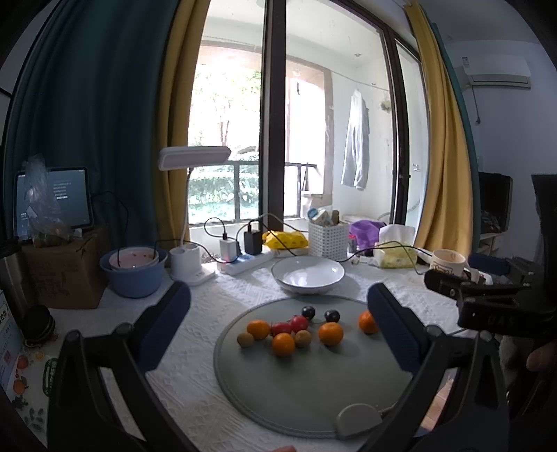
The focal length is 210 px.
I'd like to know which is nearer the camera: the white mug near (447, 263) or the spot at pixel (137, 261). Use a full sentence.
Of the two, the white mug near (447, 263) and the spot at pixel (137, 261), the one nearest the camera is the white mug near (447, 263).

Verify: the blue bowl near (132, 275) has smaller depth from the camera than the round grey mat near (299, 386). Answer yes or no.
No

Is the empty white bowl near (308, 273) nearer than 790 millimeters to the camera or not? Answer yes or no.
Yes

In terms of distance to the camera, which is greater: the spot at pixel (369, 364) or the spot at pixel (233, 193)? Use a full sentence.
Of the spot at pixel (369, 364) and the spot at pixel (233, 193), the more distant from the viewpoint is the spot at pixel (233, 193).

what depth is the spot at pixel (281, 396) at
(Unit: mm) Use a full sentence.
From the look of it, the spot at pixel (281, 396) is 195 millimeters from the camera.

